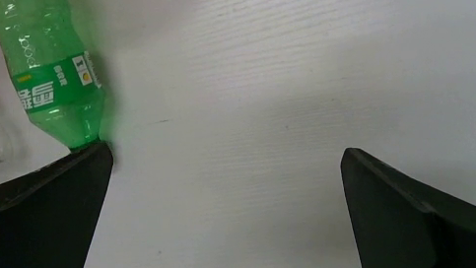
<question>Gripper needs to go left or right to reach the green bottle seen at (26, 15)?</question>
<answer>Left</answer>
